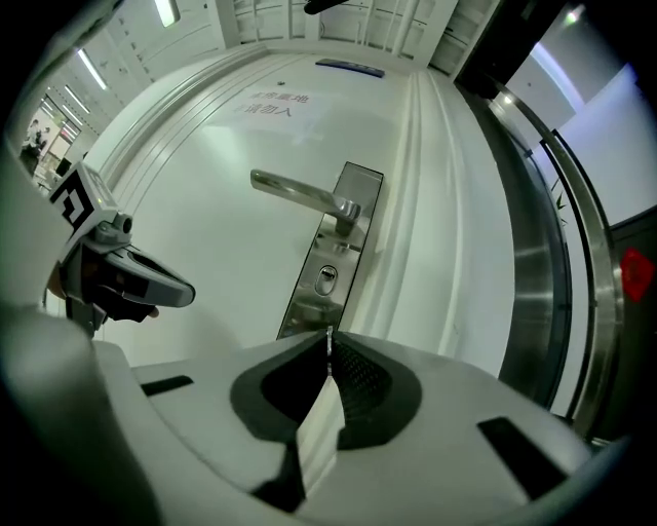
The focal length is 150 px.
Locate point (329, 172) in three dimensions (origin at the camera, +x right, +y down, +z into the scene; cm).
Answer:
(-0.2, -14.9, 24.2)

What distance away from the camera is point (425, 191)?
0.197 m

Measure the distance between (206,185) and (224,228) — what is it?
0.104 meters

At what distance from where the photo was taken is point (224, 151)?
0.778 feet

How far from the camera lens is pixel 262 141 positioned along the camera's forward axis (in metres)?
0.251

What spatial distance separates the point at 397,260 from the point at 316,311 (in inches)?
4.60

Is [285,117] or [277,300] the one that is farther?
[285,117]

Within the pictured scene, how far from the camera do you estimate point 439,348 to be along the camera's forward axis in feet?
0.454

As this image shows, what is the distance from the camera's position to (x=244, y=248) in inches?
8.13

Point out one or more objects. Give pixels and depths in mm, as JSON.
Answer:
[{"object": "key", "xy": [330, 341], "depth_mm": 99}, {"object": "lock plate", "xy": [332, 257], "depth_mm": 199}]

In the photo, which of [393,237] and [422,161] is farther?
[422,161]

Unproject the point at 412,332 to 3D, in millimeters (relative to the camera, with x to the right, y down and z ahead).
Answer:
(91, 81, 152)

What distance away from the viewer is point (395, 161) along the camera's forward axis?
25.4 cm

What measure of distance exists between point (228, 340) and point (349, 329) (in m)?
0.165

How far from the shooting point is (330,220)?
21.0 centimetres

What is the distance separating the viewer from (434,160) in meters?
0.210

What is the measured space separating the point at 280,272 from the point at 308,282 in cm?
4.2
